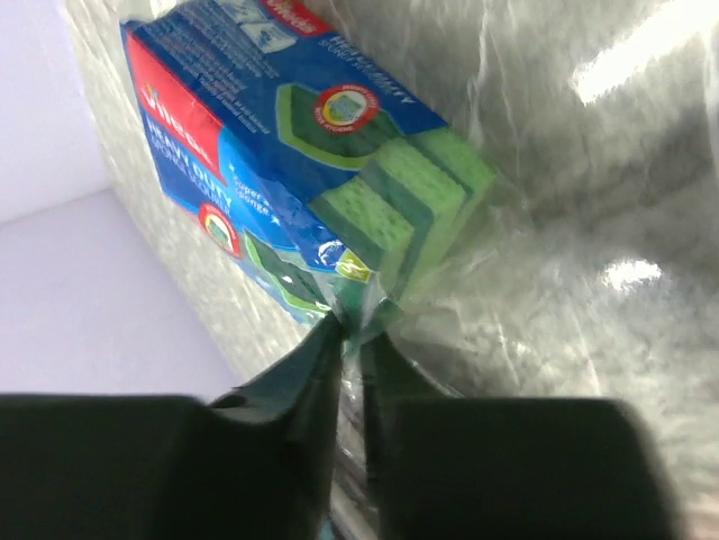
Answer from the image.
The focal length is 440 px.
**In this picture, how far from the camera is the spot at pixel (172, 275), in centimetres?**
About 66.2 cm.

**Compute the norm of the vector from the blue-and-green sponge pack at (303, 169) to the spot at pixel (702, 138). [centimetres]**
About 9.1 cm, straight-line.

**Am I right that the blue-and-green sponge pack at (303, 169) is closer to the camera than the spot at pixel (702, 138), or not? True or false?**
false

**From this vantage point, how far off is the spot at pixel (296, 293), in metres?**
0.139 m.

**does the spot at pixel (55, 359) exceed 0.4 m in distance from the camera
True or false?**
true

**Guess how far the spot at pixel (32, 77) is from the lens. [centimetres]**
45.4 cm or so.

